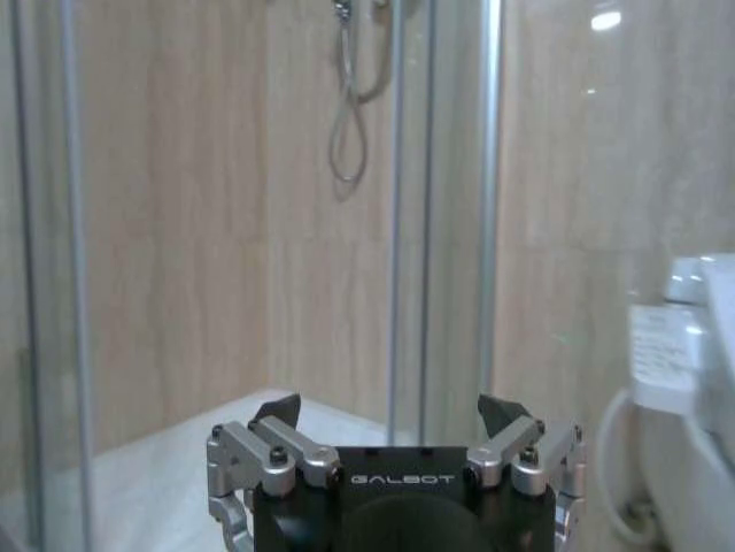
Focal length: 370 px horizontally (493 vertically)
Prompt: Guess how far the spot at (43, 414) is from the lens. Give it in centimeters.
Response: 90.4 centimeters

Prompt: What's the depth of the spot at (106, 153) in this frame? Give it in centimeters.
Response: 102.1 centimeters

Prompt: Estimate how far from the lens the spot at (581, 297) is. Give it in centimeters.
Response: 94.7 centimeters

Prompt: Guess how far the spot at (261, 283) is from the lens. Give it in centimeters.
Response: 147.7 centimeters

Prompt: how about the spot at (533, 48), is it farther than 60 centimeters from the camera
(yes/no)
Response: Yes

